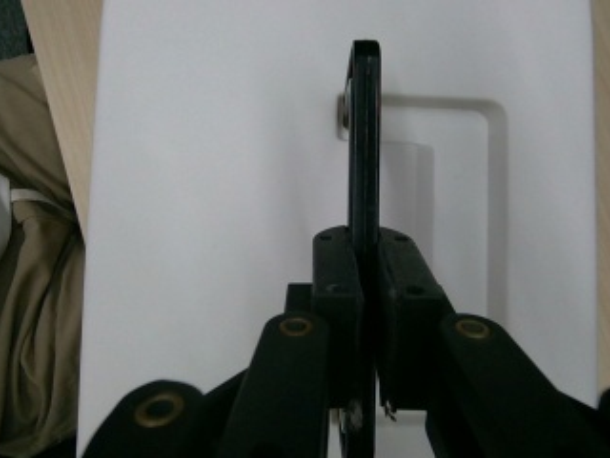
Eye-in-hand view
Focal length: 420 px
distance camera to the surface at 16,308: 15.9 in.
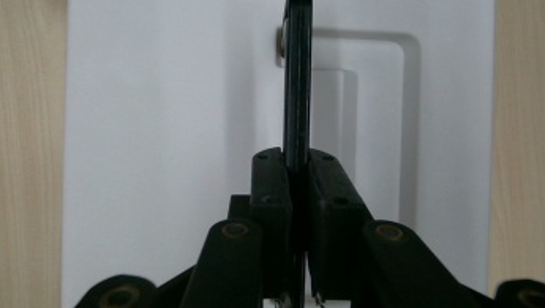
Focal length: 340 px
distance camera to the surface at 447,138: 6.1 in.
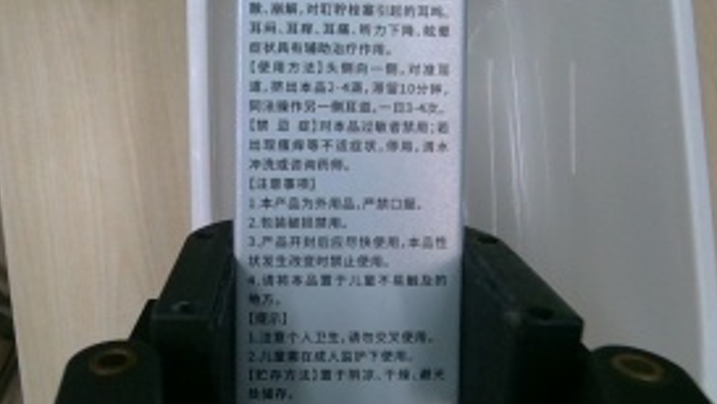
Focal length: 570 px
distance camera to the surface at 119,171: 12.5 in.
